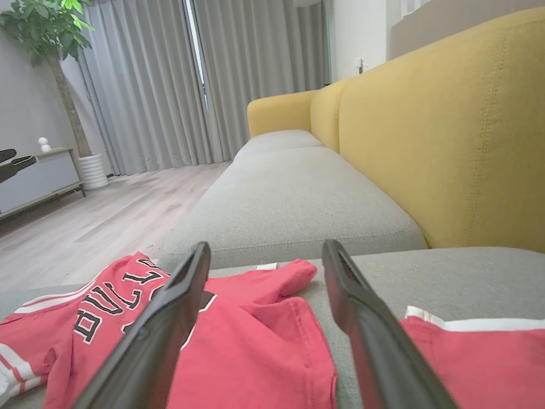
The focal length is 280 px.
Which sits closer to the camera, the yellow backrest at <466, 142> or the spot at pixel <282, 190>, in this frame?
The yellow backrest at <466, 142>.
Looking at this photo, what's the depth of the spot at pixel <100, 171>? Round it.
3.0 m.
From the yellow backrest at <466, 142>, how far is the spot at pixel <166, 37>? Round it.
3.7 m.
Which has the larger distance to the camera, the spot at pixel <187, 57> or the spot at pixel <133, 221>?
The spot at pixel <187, 57>.
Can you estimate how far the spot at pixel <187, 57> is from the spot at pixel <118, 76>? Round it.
0.9 m.
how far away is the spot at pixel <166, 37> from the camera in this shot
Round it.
3.3 m.
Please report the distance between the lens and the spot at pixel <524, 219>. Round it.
0.5 m.
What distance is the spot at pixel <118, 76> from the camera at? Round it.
3.4 m.
